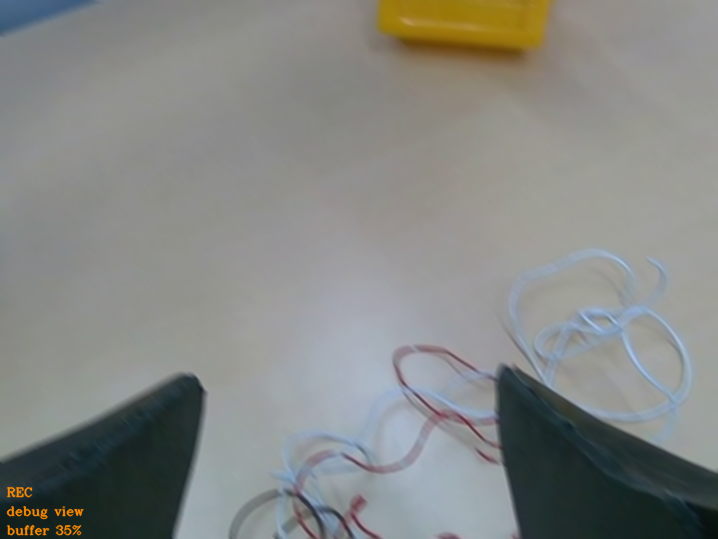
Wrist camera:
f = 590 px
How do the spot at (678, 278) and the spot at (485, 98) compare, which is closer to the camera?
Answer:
the spot at (678, 278)
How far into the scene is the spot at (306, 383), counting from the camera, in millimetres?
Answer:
roughly 314 mm
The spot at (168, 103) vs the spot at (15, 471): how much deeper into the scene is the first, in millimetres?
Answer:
roughly 370 mm
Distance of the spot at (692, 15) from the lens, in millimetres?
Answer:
roughly 454 mm
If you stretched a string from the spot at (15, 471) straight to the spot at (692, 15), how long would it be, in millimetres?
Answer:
roughly 529 mm
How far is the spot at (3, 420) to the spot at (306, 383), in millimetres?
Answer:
roughly 169 mm
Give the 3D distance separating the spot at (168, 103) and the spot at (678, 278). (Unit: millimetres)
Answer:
roughly 373 mm
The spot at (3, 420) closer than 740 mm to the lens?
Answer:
yes
